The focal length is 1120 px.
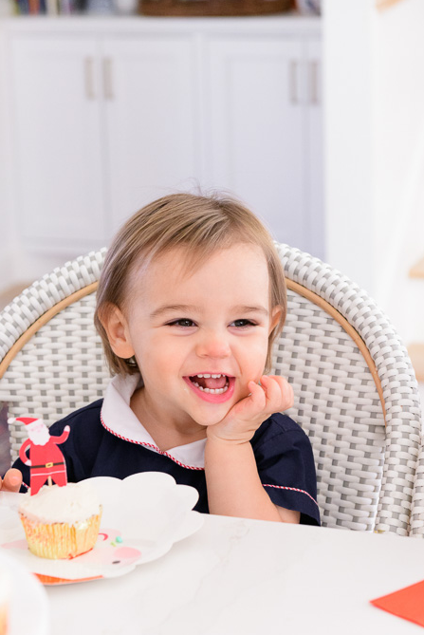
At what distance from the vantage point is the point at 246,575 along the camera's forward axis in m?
0.95

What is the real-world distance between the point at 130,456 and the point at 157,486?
28 cm

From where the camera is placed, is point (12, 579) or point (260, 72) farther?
point (260, 72)

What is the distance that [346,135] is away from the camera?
2.71 metres

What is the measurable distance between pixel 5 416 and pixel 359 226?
155 cm

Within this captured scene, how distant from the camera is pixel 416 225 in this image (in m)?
3.11

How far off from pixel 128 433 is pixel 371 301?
0.34 meters

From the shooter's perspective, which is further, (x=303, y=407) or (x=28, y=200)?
(x=28, y=200)

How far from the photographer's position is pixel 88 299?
1.49 meters

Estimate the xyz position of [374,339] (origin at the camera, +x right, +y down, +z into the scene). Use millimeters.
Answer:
(195, 26, 1349)

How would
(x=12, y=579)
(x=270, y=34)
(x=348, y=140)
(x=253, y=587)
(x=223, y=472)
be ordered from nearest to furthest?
1. (x=12, y=579)
2. (x=253, y=587)
3. (x=223, y=472)
4. (x=348, y=140)
5. (x=270, y=34)

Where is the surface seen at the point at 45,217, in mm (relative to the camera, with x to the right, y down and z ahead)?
(-693, -413, 4659)

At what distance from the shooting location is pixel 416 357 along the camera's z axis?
2.95 m

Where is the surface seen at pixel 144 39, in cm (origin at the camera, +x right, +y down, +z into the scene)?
(-26, -106, 431)

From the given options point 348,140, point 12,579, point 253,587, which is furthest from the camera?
point 348,140

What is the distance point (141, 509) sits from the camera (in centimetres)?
108

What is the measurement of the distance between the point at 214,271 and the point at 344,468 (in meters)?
0.29

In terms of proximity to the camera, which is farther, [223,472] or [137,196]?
[137,196]

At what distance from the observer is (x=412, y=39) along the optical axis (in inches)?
118

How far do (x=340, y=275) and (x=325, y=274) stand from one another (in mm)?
18

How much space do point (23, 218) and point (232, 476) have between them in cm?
358

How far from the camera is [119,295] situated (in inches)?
54.4

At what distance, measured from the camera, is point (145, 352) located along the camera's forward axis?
52.1 inches
